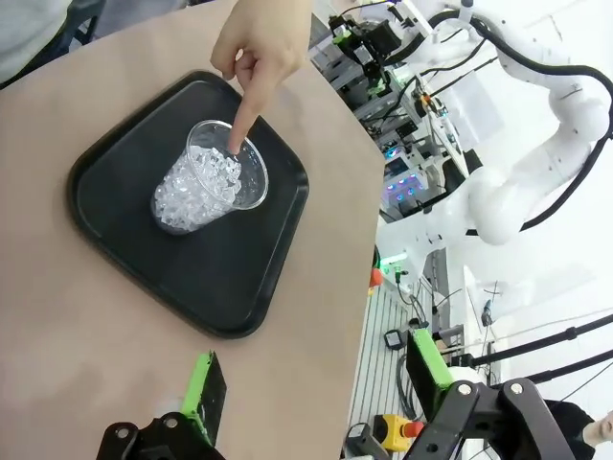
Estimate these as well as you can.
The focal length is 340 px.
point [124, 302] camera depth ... 289 mm
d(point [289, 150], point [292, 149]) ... 37 mm
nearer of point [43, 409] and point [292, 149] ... Point [43, 409]
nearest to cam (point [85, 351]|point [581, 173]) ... Point [85, 351]
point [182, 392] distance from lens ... 307 mm
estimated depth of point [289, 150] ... 546 mm
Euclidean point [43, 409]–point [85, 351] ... 69 mm
